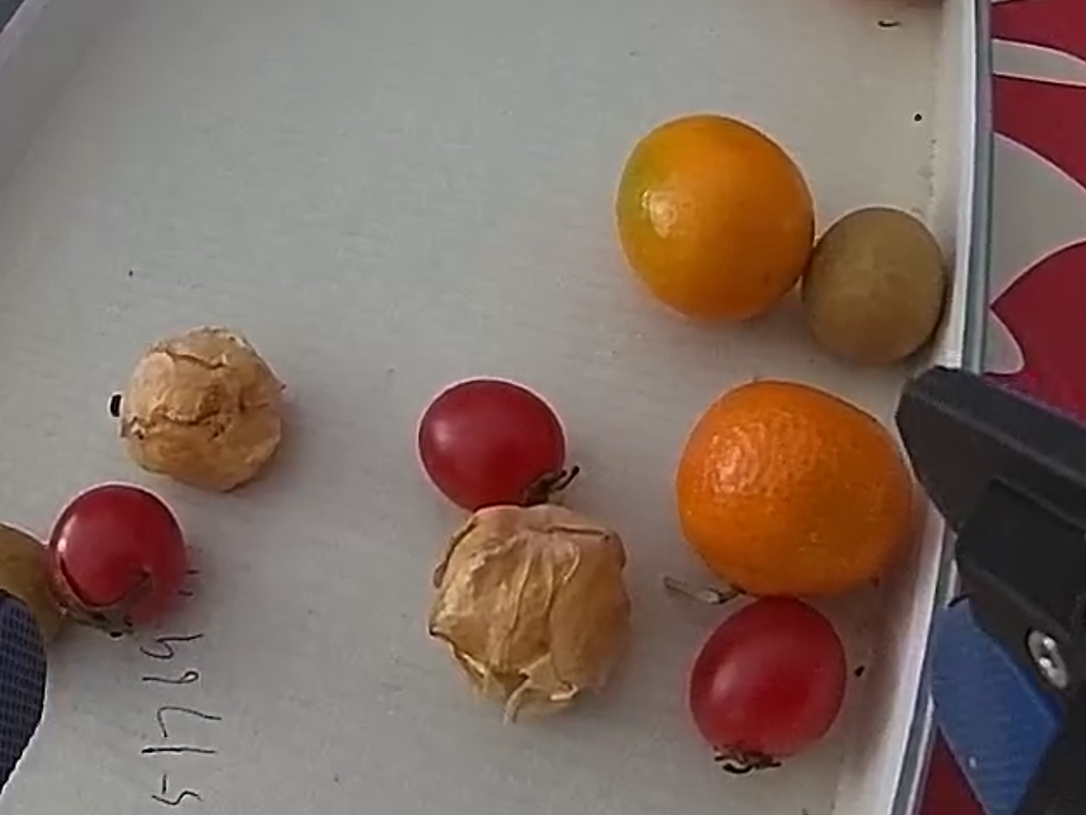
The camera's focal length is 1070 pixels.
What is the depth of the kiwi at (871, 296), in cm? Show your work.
Actual size ≈ 2.7 cm
Edge pixels: (855, 362), (893, 209)
Apparent size = sqrt((893 - 855)^2 + (362 - 209)^2) = 158 px
Distance = focal length * actual size / apparent size = 1070 * 2.7 / 158 = 18.3 cm
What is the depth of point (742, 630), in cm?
14.7
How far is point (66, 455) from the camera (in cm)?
19.5
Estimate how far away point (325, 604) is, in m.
0.174
